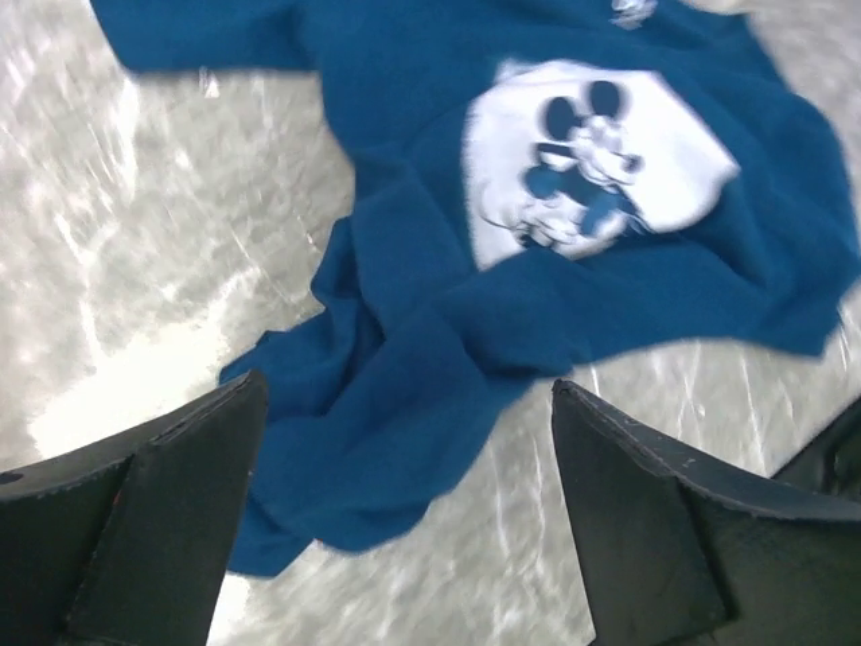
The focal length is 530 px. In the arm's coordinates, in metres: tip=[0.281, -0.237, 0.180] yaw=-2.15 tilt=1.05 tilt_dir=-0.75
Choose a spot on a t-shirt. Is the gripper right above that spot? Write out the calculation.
T-shirt: pixel (444, 271)
Where the gripper would land: (356, 393)
Offset right in the image ≈ 0.049 m
Offset up in the image ≈ 0.066 m
Image right, in the arm's axes = (cos(yaw), sin(yaw)) = (cos(-2.15), sin(-2.15)) = (-0.547, -0.837)
Image up, in the arm's axes = (-sin(yaw), cos(yaw)) = (0.837, -0.547)
Move = offset right * image right + offset up * image up = 0.049 * (-0.547, -0.837) + 0.066 * (0.837, -0.547) = (0.028, -0.077) m
Goal = tip + move = (0.281, -0.237) + (0.028, -0.077) = (0.309, -0.314) m
Distance to move = sqrt(0.028^2 + (-0.077)^2) = 0.082 m
Lined up (within 0.02 m)? 0.082 >= 0.02, so no
